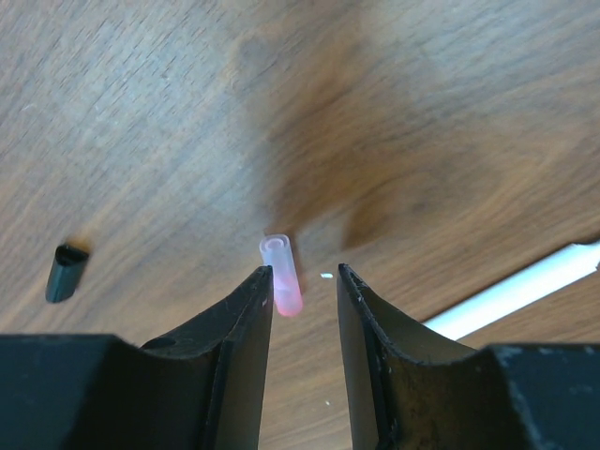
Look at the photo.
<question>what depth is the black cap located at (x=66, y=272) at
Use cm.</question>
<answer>roughly 16.5 centimetres</answer>
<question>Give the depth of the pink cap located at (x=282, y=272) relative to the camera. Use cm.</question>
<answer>roughly 16.3 centimetres</answer>
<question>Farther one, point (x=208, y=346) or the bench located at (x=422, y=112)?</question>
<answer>the bench located at (x=422, y=112)</answer>
